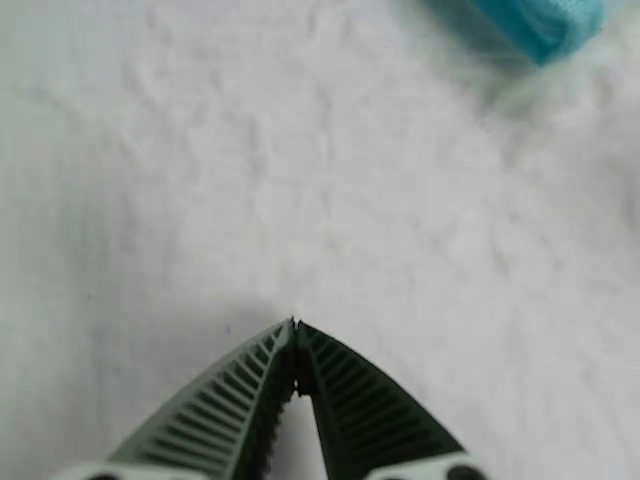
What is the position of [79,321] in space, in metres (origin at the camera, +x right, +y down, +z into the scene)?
(-0.084, 0.028, 0.158)

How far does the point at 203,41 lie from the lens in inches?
6.74

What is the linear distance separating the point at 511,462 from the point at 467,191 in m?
0.080

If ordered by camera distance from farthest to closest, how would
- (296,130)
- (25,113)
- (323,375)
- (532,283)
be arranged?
(25,113) > (296,130) > (532,283) > (323,375)

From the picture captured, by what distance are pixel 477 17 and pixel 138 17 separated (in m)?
0.129

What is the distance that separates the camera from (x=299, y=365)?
0.120 meters

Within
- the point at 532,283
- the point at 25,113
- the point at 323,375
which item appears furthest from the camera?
the point at 25,113

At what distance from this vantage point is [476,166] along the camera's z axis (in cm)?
14.4

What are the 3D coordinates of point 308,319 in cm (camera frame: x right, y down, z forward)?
(-0.4, 2.5, 14.5)

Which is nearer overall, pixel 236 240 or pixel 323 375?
pixel 323 375

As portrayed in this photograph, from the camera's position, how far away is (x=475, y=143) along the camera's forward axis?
0.477ft

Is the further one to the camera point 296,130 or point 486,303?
point 296,130

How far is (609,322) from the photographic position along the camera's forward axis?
12.9cm

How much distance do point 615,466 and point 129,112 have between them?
19.4cm

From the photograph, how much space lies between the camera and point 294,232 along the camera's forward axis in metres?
0.151

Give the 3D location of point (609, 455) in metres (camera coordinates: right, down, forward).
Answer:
(0.079, 0.058, 0.123)

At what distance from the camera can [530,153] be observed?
0.142 m

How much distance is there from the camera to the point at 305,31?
164 millimetres

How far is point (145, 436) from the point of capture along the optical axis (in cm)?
8.6

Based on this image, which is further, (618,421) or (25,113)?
(25,113)

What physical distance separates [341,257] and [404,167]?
0.036m

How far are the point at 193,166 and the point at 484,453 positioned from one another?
0.430 ft

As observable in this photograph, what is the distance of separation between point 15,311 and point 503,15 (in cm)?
19.8
